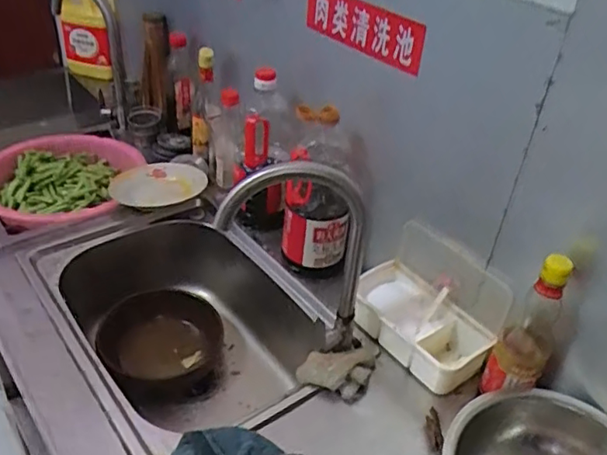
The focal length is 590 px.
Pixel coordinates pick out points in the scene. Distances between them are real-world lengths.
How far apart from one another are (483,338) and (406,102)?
1.215ft

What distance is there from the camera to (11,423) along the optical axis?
1.483m

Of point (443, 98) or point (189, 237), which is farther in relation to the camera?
point (189, 237)

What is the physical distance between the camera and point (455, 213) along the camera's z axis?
965 mm

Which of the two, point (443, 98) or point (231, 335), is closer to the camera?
point (443, 98)

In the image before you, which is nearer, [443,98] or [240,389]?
[443,98]

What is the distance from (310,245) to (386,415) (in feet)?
1.021

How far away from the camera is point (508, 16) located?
78.9cm

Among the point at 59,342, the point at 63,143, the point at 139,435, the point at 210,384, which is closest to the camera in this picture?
the point at 139,435

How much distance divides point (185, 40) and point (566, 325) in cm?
93.1

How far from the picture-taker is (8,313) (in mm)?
953

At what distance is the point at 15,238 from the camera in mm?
1115

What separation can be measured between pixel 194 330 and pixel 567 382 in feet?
2.179

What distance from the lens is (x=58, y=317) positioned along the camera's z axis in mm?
961

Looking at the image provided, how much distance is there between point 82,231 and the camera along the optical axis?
3.594 feet

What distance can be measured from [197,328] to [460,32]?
707 millimetres

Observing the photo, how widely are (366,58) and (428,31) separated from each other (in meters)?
0.120

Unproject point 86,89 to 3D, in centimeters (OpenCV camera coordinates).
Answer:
(-68.2, -43.3, 184.9)

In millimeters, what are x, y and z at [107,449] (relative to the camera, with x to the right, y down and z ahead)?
(-256, 290, 767)

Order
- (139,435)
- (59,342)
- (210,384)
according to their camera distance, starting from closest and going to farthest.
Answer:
1. (139,435)
2. (59,342)
3. (210,384)

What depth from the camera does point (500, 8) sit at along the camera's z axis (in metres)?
0.780

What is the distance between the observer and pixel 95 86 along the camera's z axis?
1806 millimetres

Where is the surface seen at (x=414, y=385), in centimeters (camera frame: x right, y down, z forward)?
(16.1, 23.0, 85.4)
